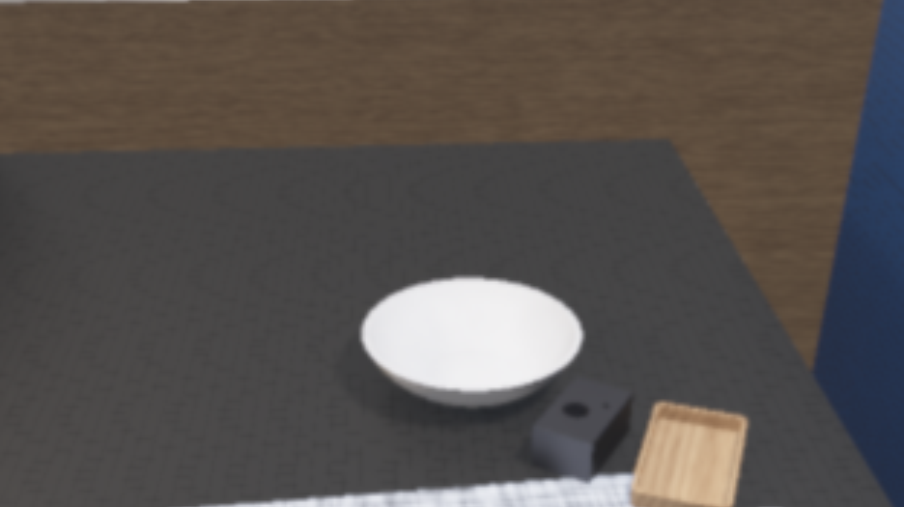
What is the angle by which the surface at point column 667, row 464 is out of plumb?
90 deg
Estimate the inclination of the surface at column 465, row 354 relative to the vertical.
87 deg
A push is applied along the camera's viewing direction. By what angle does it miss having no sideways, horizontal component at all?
64 deg
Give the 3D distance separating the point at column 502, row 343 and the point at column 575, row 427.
17cm
